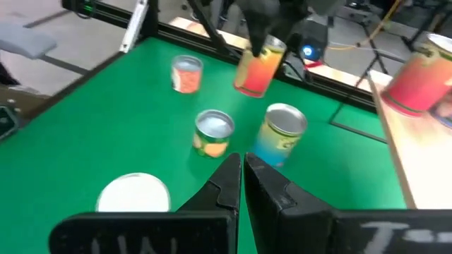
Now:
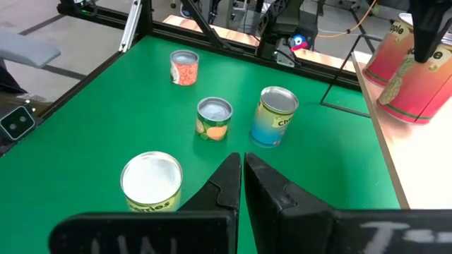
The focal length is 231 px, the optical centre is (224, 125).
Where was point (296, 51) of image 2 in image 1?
[306, 64]
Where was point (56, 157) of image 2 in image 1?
[35, 166]
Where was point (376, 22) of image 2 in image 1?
[386, 38]
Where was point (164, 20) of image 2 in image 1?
[170, 22]
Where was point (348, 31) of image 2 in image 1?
[358, 44]
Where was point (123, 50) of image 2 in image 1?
[125, 50]
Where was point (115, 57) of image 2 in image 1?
[115, 57]
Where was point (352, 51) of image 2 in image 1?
[368, 70]
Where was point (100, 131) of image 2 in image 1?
[88, 139]
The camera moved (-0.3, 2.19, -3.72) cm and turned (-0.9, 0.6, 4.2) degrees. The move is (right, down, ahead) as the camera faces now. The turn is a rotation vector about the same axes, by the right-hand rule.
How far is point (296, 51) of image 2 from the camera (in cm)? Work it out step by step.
Same point in image 1: (306, 64)
Lens distortion: small
With the camera's turn undone = (306, 64) rotated by (0.9, -0.6, -4.2) degrees = (299, 55)
Parallax in y = 55 − 51 = 4 px, too small to triangulate
Depth by eye ≈ 76.0 cm
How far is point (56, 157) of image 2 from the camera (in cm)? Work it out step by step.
Same point in image 1: (35, 166)
Lens distortion: small
With the camera's turn undone = (35, 166) rotated by (0.9, -0.6, -4.2) degrees = (35, 176)
Parallax in x = 35 − 56 = -21 px
Pixels from centre = 35 − 224 = -189 px
Depth = (focal length × move right − pixels from centre × move ahead) / parallax = (231 × (-0.3) − (-189) × (-3.72)) / (-21) = (-69.3 − 703.08) / (-21) = -772.38 / (-21) = 36.8 cm
